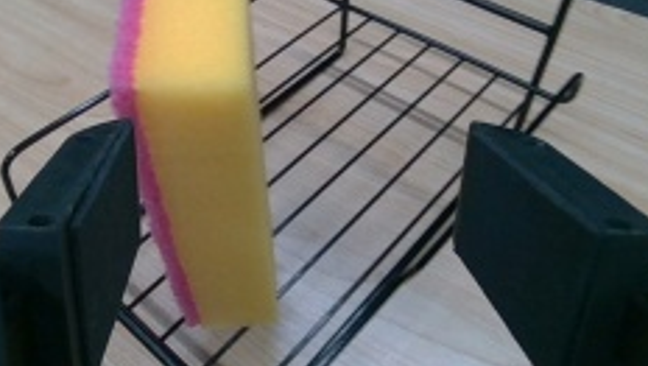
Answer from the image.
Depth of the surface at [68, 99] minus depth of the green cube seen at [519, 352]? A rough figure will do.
I can't find the green cube in this picture.
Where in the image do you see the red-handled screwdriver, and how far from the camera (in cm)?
There isn't a red-handled screwdriver in this view.
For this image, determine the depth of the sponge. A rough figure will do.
Approx. 12 centimeters
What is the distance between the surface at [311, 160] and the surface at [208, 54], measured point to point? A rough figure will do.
Approx. 18 centimeters
